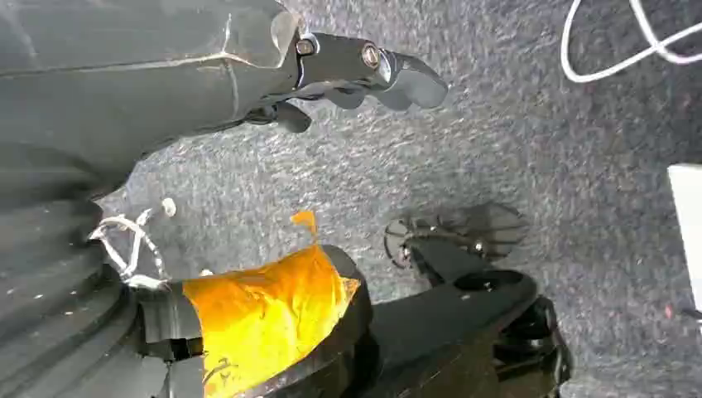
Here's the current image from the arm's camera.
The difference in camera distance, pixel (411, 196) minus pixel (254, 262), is -180 millimeters.
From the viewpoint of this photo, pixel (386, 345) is 180 millimeters away.
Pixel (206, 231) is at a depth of 903 millimeters.
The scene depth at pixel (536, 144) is 577 millimeters.
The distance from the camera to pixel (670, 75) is 497 millimeters.
